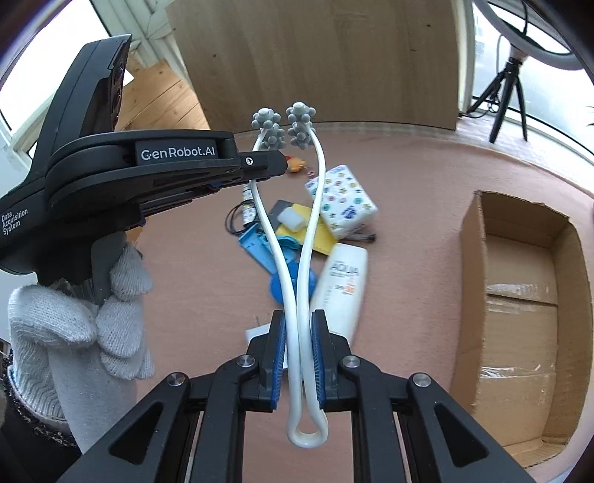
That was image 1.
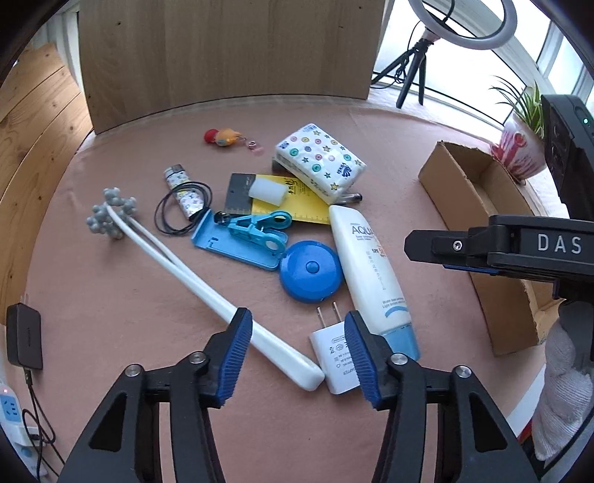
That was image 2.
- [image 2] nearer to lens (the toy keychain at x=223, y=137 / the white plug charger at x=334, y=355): The white plug charger
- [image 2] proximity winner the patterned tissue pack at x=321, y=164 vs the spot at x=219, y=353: The spot at x=219, y=353
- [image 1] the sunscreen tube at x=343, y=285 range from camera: 210 mm
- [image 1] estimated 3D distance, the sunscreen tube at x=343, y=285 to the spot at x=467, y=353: 132 mm
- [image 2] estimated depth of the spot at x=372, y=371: 72 mm
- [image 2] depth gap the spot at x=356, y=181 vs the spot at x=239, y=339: 152 mm
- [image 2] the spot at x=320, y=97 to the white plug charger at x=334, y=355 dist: 420 mm
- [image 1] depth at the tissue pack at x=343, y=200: 237 mm
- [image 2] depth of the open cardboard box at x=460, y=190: 193 mm
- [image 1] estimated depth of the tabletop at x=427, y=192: 262 mm
